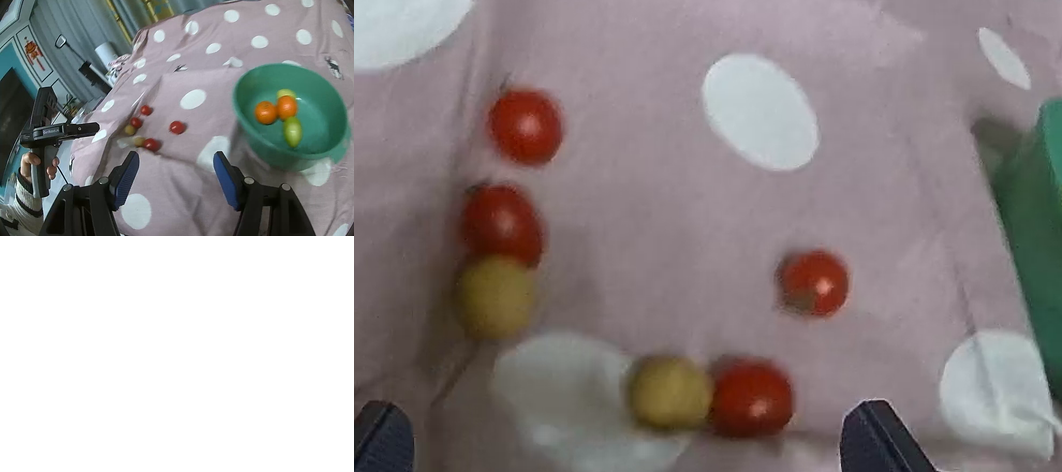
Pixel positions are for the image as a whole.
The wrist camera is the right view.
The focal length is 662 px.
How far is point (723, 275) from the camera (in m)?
0.267
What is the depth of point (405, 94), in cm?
21.8
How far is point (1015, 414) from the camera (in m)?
0.259
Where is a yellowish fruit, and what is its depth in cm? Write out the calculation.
Location: (495, 295)
Edge pixels: (489, 341), (498, 256)
Apparent span = sqrt((498 - 489)^2 + (341 - 256)^2) = 85 px
True span ≈ 2.7 cm
Depth = focal length * true span / apparent span = 662 * 2.7 / 85 = 21.0 cm
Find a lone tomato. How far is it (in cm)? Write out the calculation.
Location: (814, 284)
Edge pixels: (813, 249), (813, 316)
Apparent span = 316 - 249 = 67 px
True span ≈ 2.8 cm
Depth = focal length * true span / apparent span = 662 * 2.8 / 67 = 27.7 cm
